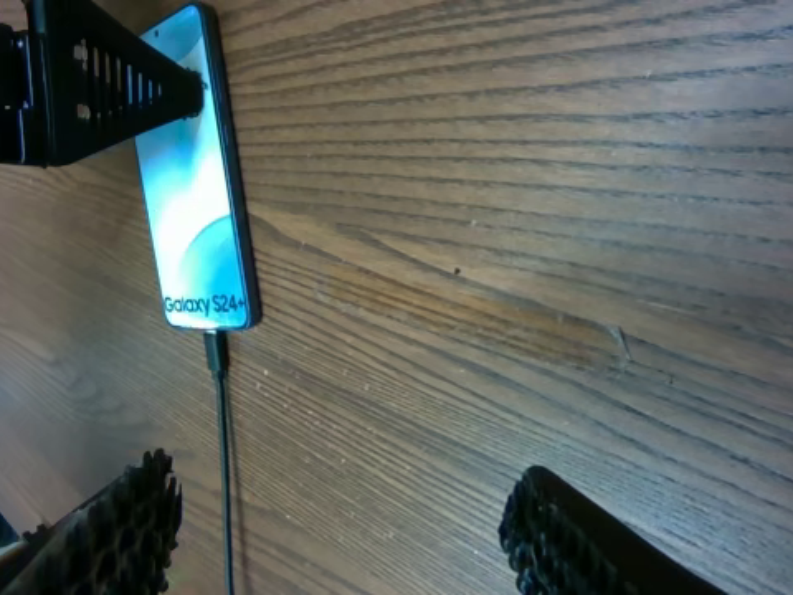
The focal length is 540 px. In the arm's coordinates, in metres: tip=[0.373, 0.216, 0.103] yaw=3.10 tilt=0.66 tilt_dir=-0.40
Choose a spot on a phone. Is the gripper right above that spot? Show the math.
Phone: at (185, 151)
Going straight down, the gripper lands at: (552, 341)
Gap right in the picture ≈ -0.187 m
Gap up in the picture ≈ 0.067 m
Picture right, in the arm's axes = (cos(yaw), sin(yaw)) = (cos(3.10), sin(3.10)) = (-0.999, 0.042)
Picture up, in the arm's axes = (-sin(yaw), cos(yaw)) = (-0.042, -0.999)
Move = gap right * picture right + gap up * picture up = -0.187 * (-0.999, 0.042) + 0.067 * (-0.042, -0.999) = (0.184, -0.075) m
Goal = tip + move = (0.373, 0.216) + (0.184, -0.075) = (0.557, 0.141) m
Length of the move = sqrt(0.184^2 + (-0.075)^2) = 0.199 m
Lined up (within 0.02 m)? 0.199 >= 0.02, so no
